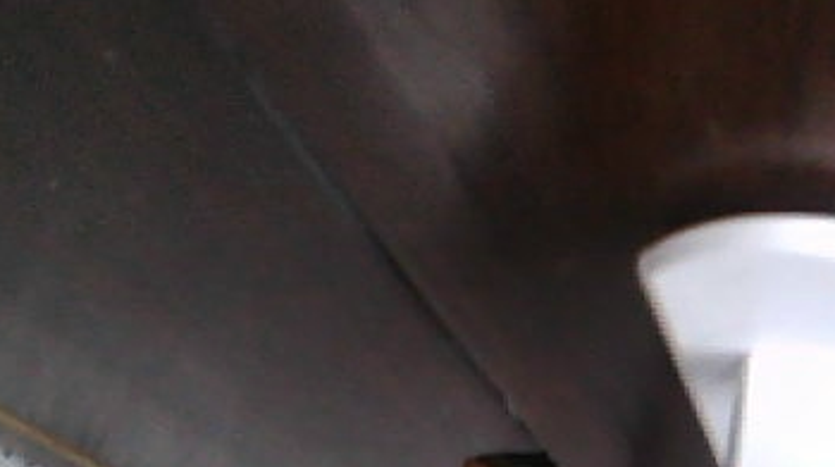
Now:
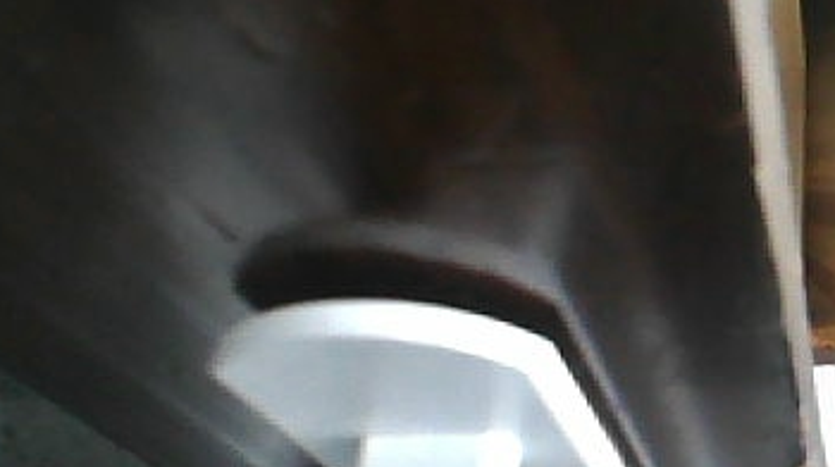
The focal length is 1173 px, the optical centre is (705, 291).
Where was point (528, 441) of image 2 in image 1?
moved
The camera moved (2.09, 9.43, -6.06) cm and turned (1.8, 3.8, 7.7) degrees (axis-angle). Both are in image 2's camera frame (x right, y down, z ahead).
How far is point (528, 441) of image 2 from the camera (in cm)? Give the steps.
Same point in image 1: it moved, so can't triangulate
Depth by eye ≈ 11.9 cm
